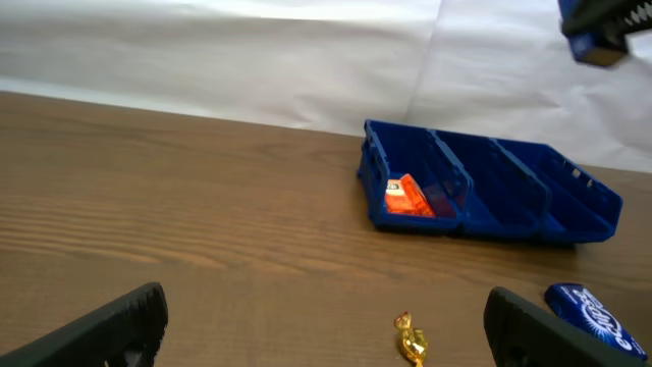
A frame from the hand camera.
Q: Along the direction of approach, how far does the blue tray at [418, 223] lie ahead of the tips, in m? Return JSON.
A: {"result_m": 0.257}
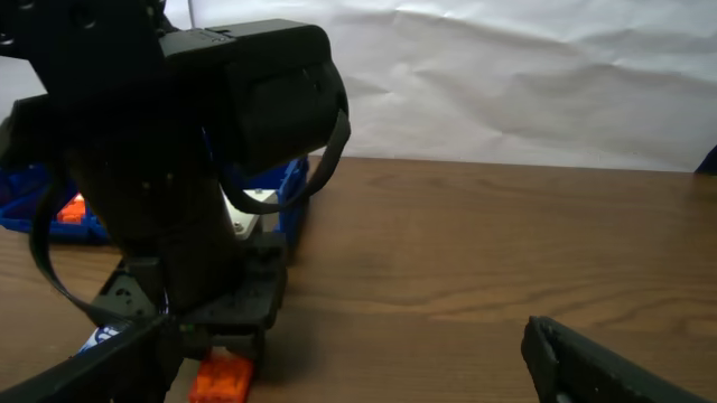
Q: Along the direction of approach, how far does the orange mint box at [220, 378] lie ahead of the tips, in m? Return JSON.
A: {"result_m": 0.086}
